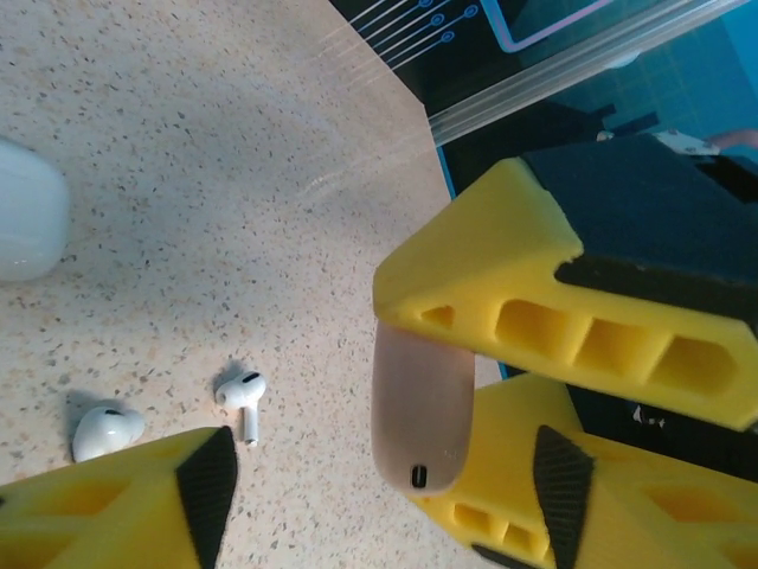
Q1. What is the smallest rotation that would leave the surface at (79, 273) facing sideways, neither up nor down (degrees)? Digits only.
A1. 90

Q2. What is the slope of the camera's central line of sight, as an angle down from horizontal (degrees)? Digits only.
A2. 25

